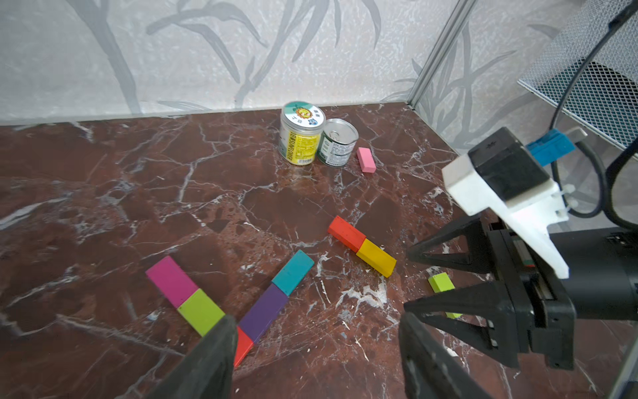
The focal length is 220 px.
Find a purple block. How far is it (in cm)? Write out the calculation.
Pixel: (262, 313)
Edges: (254, 304), (272, 320)
Apparent size = sqrt((272 - 254)**2 + (320 - 304)**2) = 24 px
True size ~ 2.9 cm
Distance = focal length * true size / apparent size = 220 * 2.9 / 24 = 26.6 cm
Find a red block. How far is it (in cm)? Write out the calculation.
Pixel: (344, 231)
Edges: (332, 222), (361, 245)
Apparent size = sqrt((361 - 332)**2 + (245 - 222)**2) = 37 px
True size ~ 5.9 cm
Distance = focal length * true size / apparent size = 220 * 5.9 / 37 = 35.1 cm
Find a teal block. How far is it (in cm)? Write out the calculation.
Pixel: (289, 277)
Edges: (279, 289), (307, 256)
Apparent size = sqrt((307 - 279)**2 + (289 - 256)**2) = 43 px
True size ~ 5.8 cm
Distance = focal length * true size / apparent size = 220 * 5.8 / 43 = 29.7 cm
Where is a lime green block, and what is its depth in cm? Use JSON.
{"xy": [202, 313], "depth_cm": 25.7}
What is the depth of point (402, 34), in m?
0.62
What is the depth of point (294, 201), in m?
0.40
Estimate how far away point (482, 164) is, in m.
0.14
